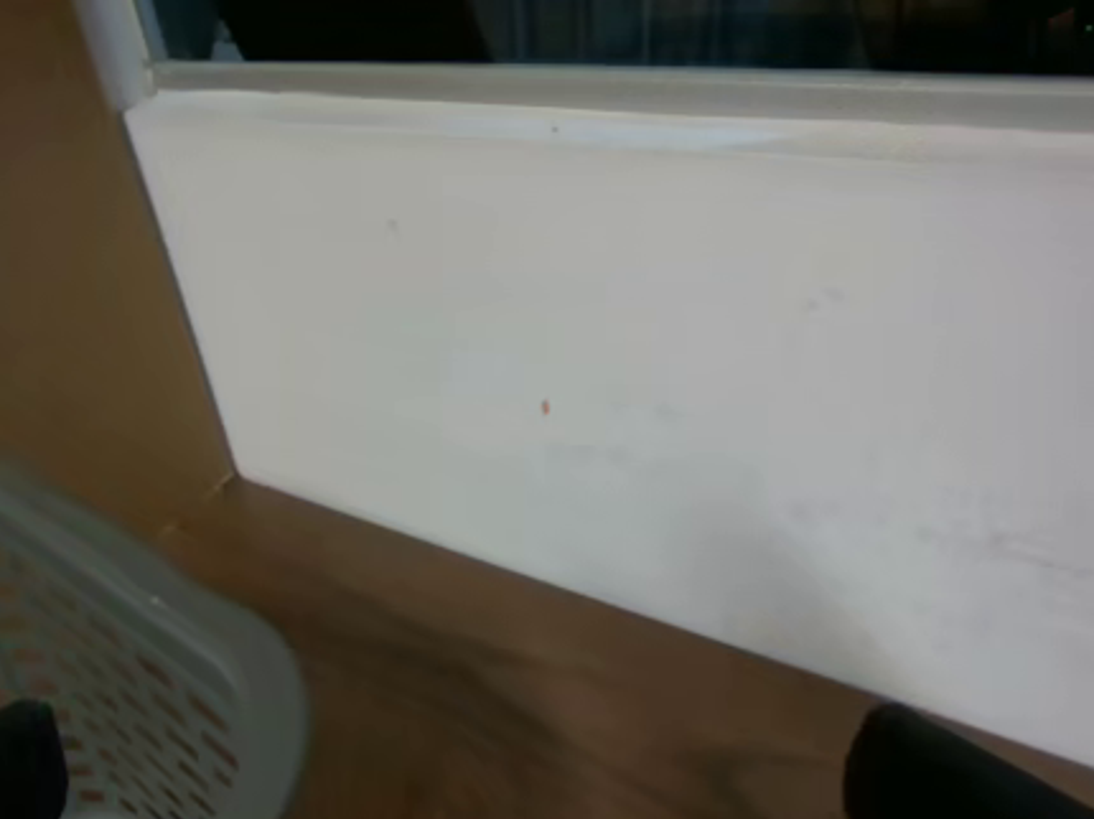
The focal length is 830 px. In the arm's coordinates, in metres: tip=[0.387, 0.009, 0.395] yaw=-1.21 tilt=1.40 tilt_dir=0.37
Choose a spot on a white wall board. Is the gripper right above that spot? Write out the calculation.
White wall board: pixel (876, 337)
Spot straight below the gripper: below the picture
Error right in the picture ≈ 0.214 m
Error up in the picture ≈ 0.327 m
Picture right, in the arm's axes = (cos(yaw), sin(yaw)) = (cos(-1.21), sin(-1.21)) = (0.353, -0.936)
Picture up, in the arm's axes = (-sin(yaw), cos(yaw)) = (0.936, 0.353)
Move = error right × picture right + error up × picture up = 0.214 × (0.353, -0.936) + 0.327 × (0.936, 0.353) = (0.382, -0.085) m
Goal = tip + move = (0.387, 0.009) + (0.382, -0.085) = (0.769, -0.076) m
Distance to move = √(0.382² + (-0.085)²) = 0.391 m
Lined up (within 0.02 m)? 0.391 ≥ 0.02, so no
